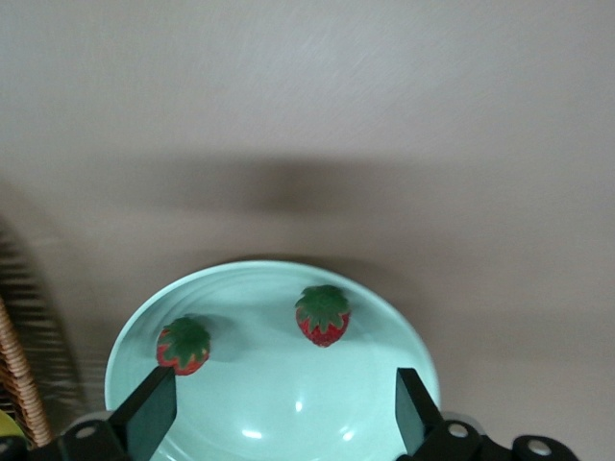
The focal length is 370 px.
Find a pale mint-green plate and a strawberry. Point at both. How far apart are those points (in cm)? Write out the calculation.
Pale mint-green plate: at (272, 398), depth ≈ 24.5 cm
Strawberry: at (323, 309), depth ≈ 20.5 cm
Offset in the image plane ≈ 7.4 cm
Depth offset = 24.5 − 20.5 = 4.0 cm
Distance = √(offset in the image plane² + depth offset²) = √(7.4² + 4.0²) = 8.4 cm
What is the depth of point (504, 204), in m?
0.207
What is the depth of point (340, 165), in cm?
20.3
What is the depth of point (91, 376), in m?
0.248
